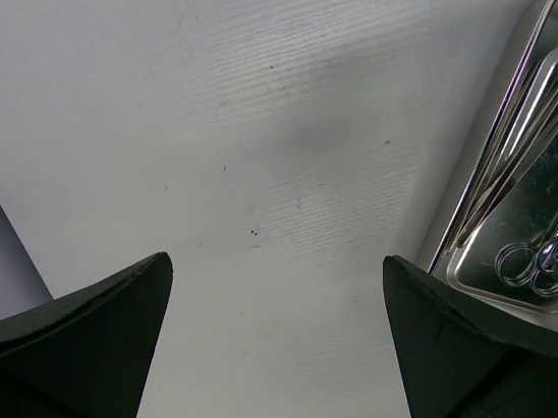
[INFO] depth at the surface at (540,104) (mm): 241
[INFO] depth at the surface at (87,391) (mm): 90
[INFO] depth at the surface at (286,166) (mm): 272
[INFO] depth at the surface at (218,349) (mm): 328
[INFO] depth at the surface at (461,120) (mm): 250
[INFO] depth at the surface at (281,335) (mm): 318
